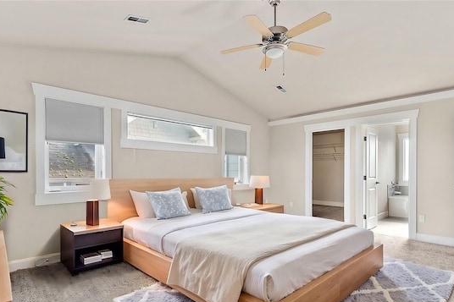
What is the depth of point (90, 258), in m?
3.095
